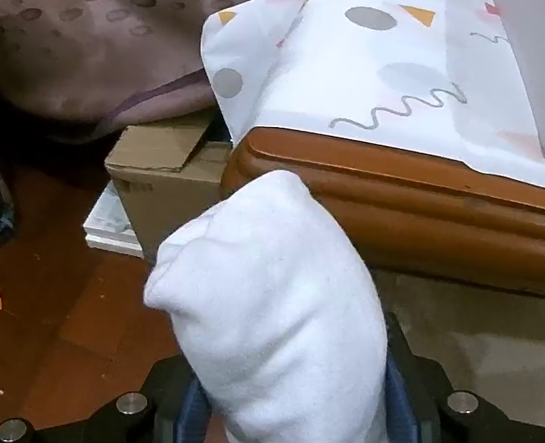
In this image, the depth of the spot at pixel 362,371 is roughly 3.5 inches.
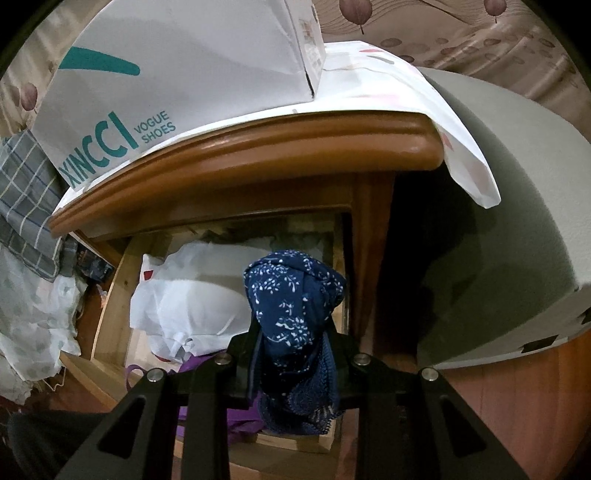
In this image, the depth of the spot at pixel 328,112 is roughly 3.3 inches.
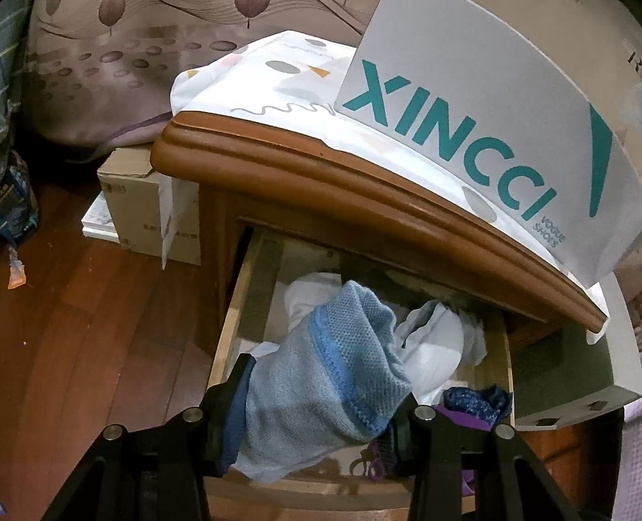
In this image, the depth of the spot at pixel 522,226 is roughly 6.9 inches.
